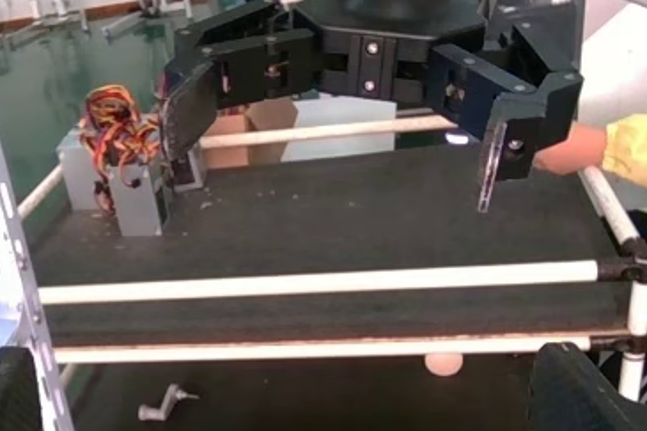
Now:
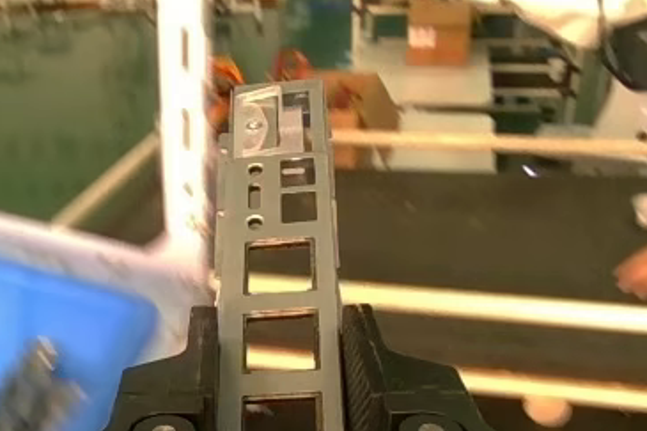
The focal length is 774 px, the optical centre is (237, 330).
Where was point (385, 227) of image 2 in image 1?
[269, 218]
